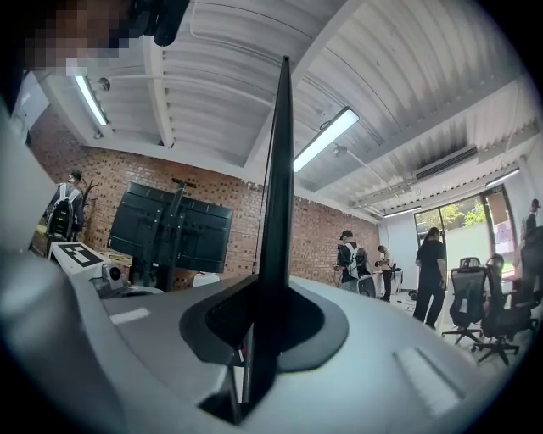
Straight-line distance, point (246, 151) to point (173, 152) in m?
Answer:
about 1.20 meters
Straight-line distance, point (364, 217) to point (298, 258) in m?
Answer:
about 2.73 meters
Straight-line distance, point (348, 213) to point (172, 197) in m?
Answer:
about 3.64 meters
Estimate the camera's range to point (173, 152). (in m)
Answer:
about 1.64 meters
